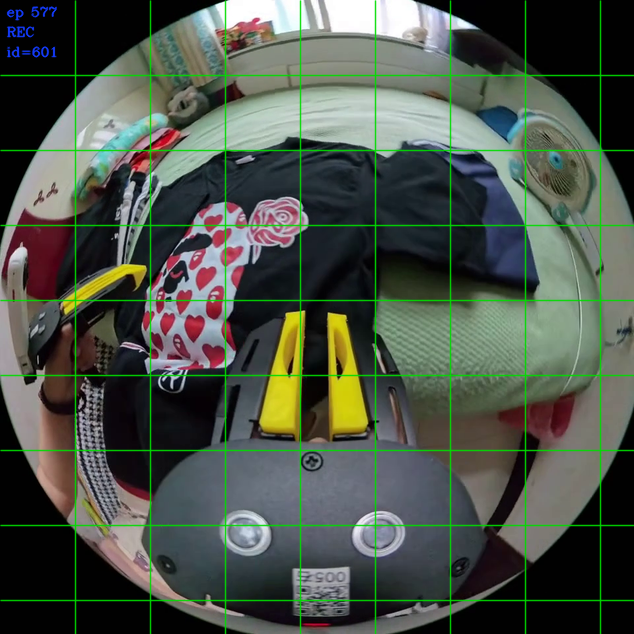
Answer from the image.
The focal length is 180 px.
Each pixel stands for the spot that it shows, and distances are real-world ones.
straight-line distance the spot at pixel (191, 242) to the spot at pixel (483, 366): 51cm
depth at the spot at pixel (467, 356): 18cm
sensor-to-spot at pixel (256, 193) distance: 28cm
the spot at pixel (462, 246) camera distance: 17cm
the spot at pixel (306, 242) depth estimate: 24cm
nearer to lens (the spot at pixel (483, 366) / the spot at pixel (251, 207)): the spot at pixel (483, 366)
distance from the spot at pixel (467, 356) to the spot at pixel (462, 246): 14cm
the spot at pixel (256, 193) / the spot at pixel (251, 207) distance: 3cm
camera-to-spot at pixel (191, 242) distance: 28cm
